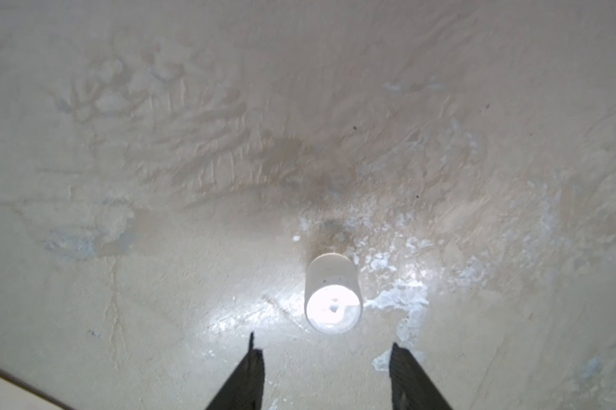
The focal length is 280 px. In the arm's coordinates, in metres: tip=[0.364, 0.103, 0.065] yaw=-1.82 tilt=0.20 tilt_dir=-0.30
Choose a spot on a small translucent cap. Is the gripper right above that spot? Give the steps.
Small translucent cap: at (331, 295)
Where the gripper would land: (325, 325)
Gap right in the image ≈ 0.002 m
Gap up in the image ≈ 0.014 m
Image right, in the arm's axes = (cos(yaw), sin(yaw)) = (cos(-1.82), sin(-1.82)) = (-0.247, -0.969)
Image up, in the arm's axes = (-sin(yaw), cos(yaw)) = (0.969, -0.247)
Move = gap right · image right + gap up · image up = 0.002 · (-0.247, -0.969) + 0.014 · (0.969, -0.247) = (0.013, -0.005) m
Target = tip + move = (0.364, 0.103) + (0.013, -0.005) = (0.377, 0.098) m
Distance to move = √(0.013² + (-0.005)²) = 0.014 m
Lined up (within 0.02 m)? 0.014 < 0.02, so yes
